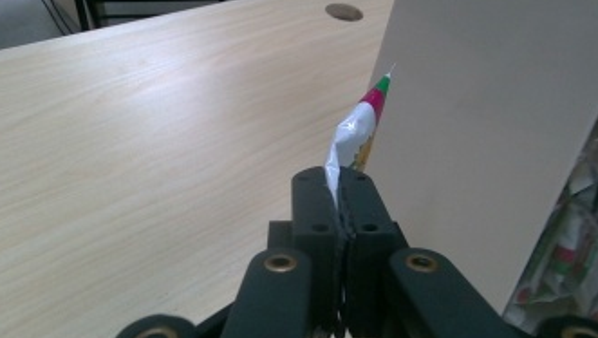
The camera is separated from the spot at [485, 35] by 145 millimeters.
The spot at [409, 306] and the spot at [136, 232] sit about 216 millimeters from each other.
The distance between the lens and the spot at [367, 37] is 465 millimeters.
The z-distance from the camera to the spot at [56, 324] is 199 millimeters.
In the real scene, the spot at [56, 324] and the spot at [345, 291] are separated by 186 millimeters, point to point.
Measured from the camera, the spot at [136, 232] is 242 millimeters away.
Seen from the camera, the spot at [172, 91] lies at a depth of 340 millimeters.
